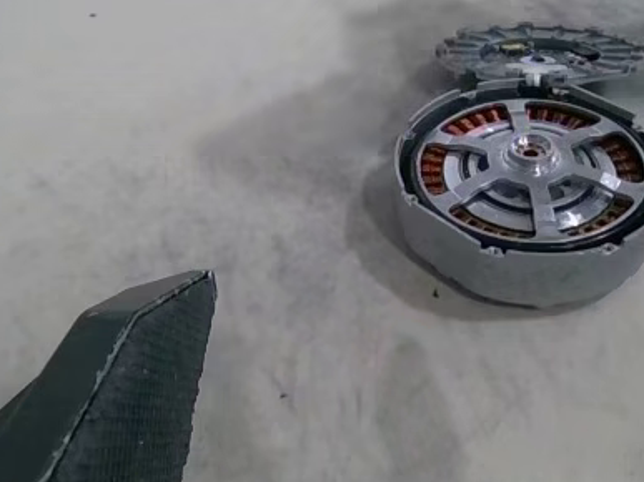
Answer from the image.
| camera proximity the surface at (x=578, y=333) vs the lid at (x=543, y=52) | The surface at (x=578, y=333). |
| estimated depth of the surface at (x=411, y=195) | 0.21 m. |
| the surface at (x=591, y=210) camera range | 0.20 m. |
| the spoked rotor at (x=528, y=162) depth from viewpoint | 0.21 m. |
